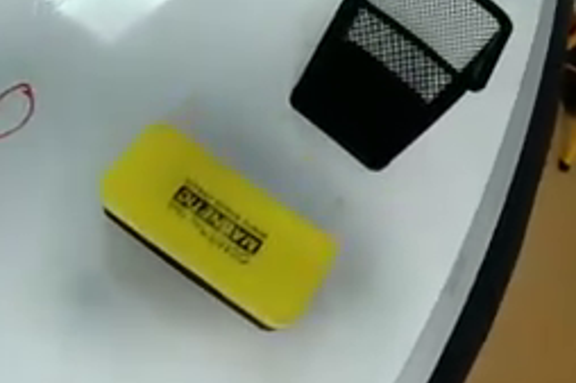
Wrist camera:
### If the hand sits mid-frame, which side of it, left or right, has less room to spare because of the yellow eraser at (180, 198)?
left

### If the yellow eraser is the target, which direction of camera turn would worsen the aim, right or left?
right

